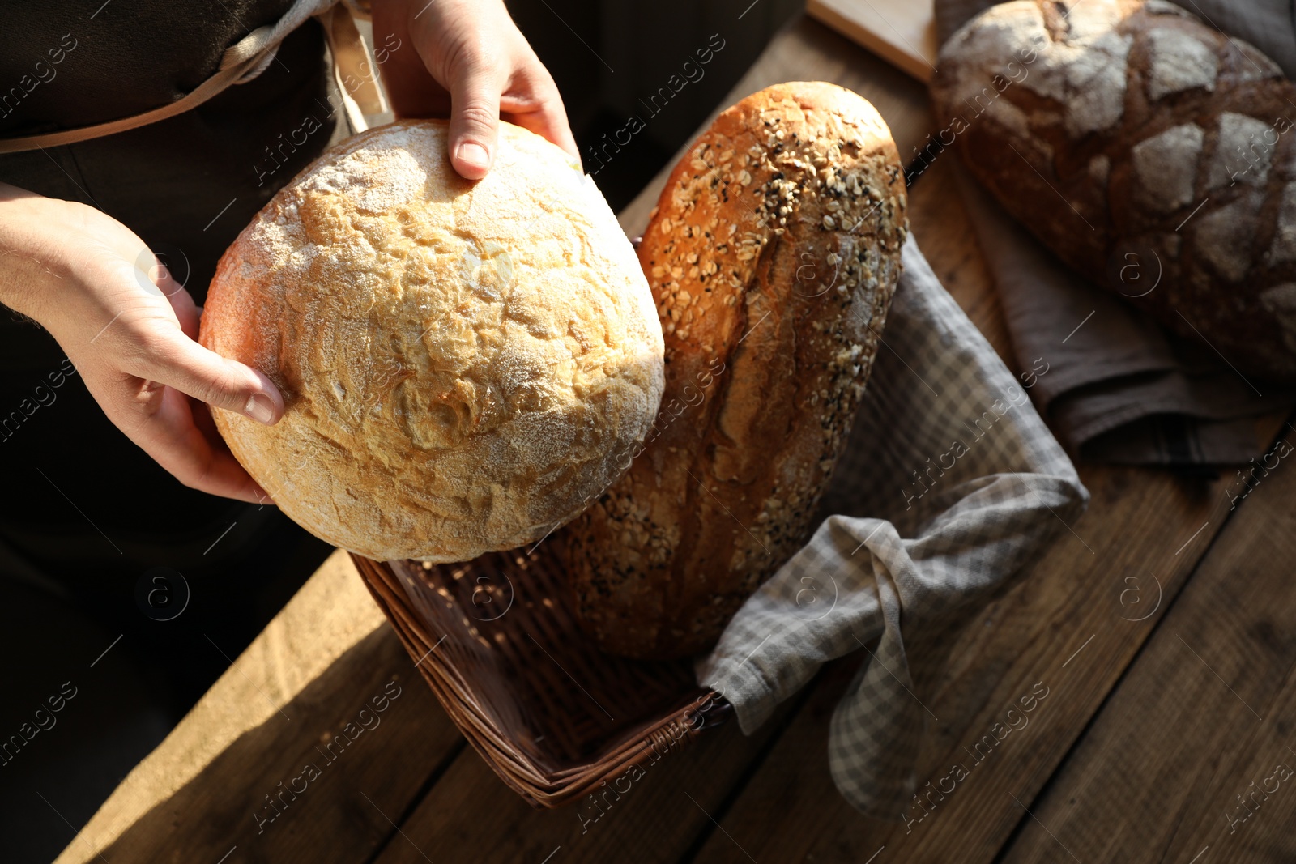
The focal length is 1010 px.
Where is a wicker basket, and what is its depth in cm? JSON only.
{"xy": [535, 673], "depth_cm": 58.9}
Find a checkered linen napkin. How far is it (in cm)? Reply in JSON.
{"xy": [900, 540], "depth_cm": 50.2}
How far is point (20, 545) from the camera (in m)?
0.673
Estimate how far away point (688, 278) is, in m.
0.535
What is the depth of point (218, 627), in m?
0.637
